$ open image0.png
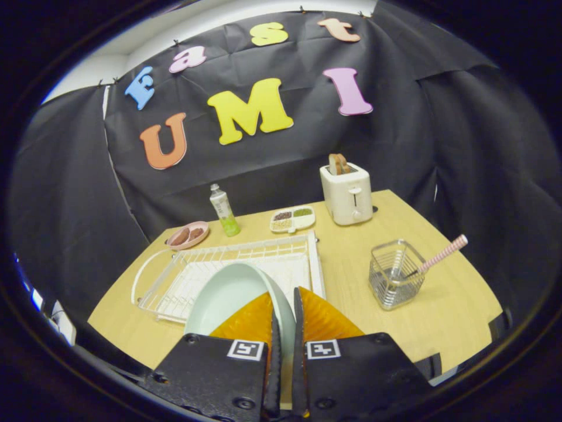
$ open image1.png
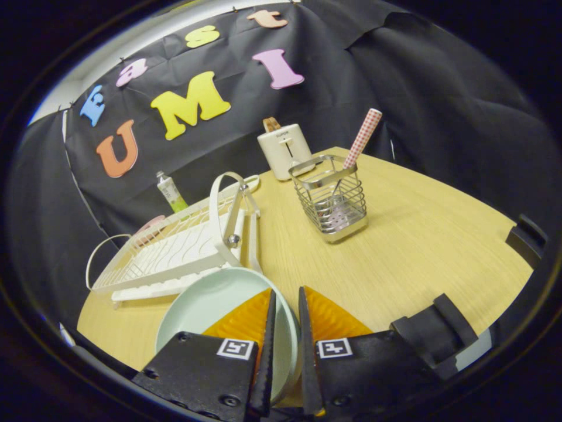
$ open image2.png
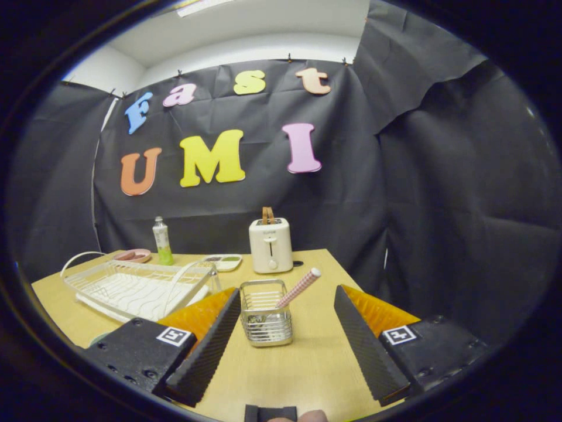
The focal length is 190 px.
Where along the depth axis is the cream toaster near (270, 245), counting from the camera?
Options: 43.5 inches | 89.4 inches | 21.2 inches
21.2 inches

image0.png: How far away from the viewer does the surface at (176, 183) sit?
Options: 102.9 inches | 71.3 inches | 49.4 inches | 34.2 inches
34.2 inches

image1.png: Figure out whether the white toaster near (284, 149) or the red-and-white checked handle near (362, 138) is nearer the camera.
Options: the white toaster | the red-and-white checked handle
the red-and-white checked handle

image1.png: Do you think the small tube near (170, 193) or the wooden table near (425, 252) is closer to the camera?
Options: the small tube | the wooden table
the wooden table

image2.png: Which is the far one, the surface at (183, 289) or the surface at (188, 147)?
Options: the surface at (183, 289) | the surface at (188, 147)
the surface at (188, 147)

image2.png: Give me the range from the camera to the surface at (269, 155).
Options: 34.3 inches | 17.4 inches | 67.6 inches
34.3 inches

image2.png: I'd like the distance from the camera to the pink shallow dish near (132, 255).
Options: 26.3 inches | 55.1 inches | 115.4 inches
26.3 inches

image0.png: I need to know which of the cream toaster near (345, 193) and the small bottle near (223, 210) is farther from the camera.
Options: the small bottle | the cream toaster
the small bottle

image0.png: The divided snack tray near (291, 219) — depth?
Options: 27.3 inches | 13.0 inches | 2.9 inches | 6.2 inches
27.3 inches

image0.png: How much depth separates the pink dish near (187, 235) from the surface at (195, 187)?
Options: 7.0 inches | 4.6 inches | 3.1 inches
4.6 inches

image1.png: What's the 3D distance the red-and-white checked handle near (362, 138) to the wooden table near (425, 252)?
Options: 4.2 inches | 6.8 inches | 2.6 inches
6.8 inches

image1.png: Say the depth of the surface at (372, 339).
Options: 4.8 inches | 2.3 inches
2.3 inches

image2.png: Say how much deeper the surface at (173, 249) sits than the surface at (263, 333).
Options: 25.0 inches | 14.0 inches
25.0 inches

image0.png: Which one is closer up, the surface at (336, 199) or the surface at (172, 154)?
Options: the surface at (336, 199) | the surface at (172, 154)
the surface at (336, 199)

